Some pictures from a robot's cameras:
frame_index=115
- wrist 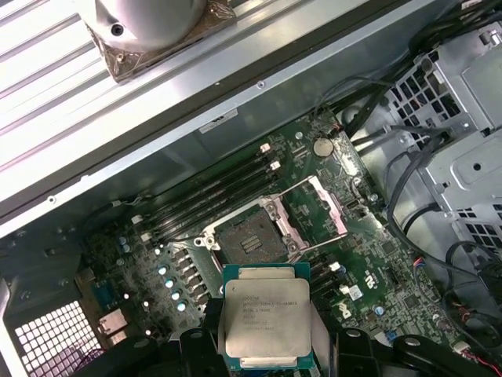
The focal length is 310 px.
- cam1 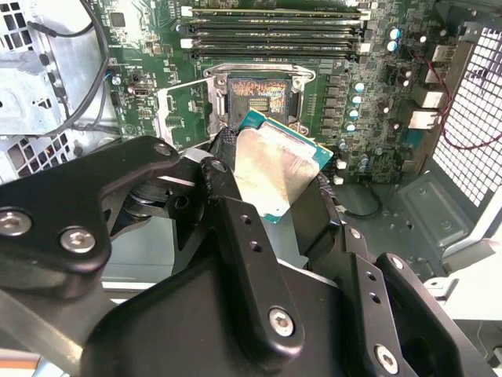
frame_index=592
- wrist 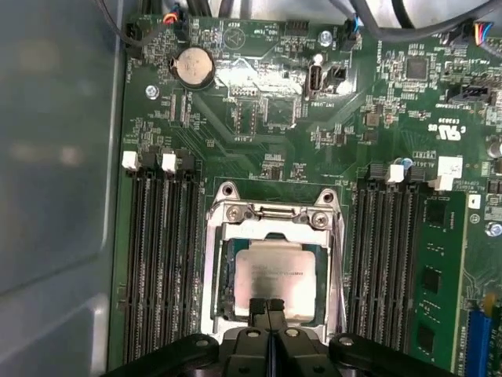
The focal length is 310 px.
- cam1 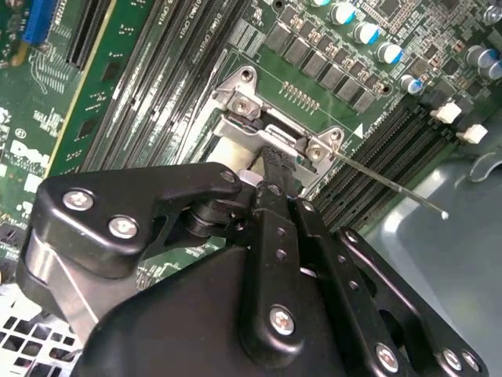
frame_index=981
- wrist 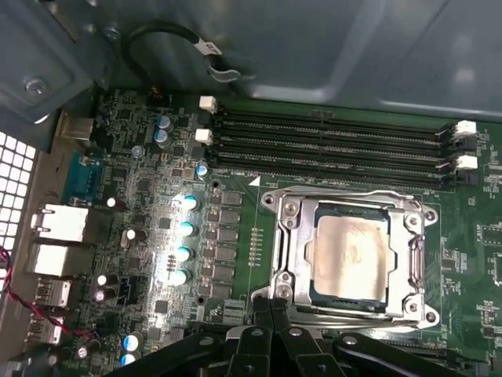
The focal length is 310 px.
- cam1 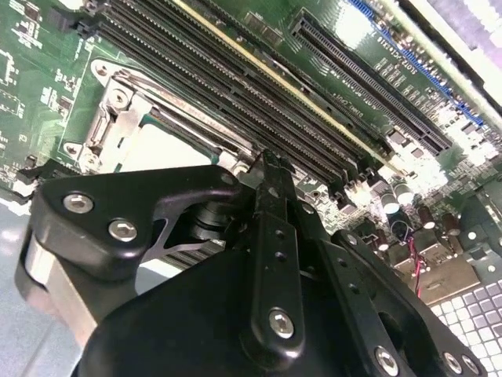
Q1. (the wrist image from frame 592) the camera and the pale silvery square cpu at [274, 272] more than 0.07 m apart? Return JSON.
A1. {"answer": true}

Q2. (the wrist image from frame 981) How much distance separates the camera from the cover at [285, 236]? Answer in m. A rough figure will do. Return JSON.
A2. {"answer_m": 0.17}

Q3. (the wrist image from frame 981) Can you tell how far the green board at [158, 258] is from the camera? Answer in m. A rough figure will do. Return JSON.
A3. {"answer_m": 0.18}

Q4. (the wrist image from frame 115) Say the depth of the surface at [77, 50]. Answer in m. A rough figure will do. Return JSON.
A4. {"answer_m": 0.36}

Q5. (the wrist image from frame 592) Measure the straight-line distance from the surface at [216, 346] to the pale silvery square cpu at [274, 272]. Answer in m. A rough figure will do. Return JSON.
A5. {"answer_m": 0.07}

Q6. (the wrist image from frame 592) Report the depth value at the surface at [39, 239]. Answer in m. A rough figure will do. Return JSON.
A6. {"answer_m": 0.12}

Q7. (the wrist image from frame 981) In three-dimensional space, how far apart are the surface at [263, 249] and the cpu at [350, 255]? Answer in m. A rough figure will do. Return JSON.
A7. {"answer_m": 0.05}

